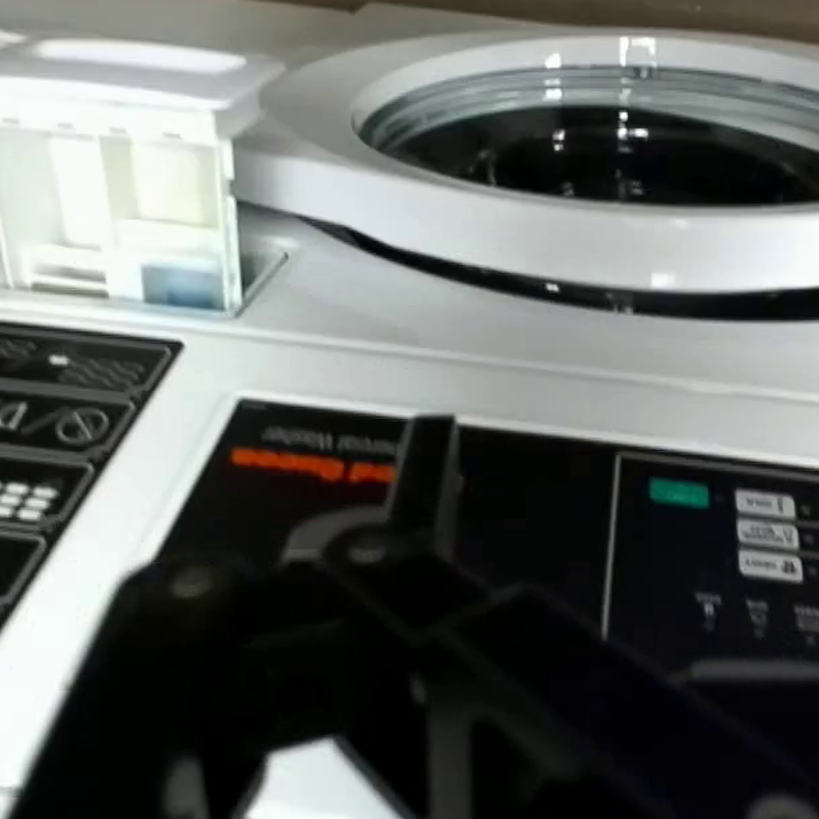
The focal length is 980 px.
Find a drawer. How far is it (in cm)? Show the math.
Location: (111, 192)
Edge pixels: (79, 290), (115, 41)
Apparent size = √((115 − 79)² + (290 − 41)²) = 252 px
Real size ≈ 12.8 cm
Distance = focal length × real size / apparent size = 980 × 12.8 / 252 = 49.8 cm
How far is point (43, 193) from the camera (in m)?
0.486
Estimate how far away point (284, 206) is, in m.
0.556
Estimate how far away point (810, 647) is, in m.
0.341
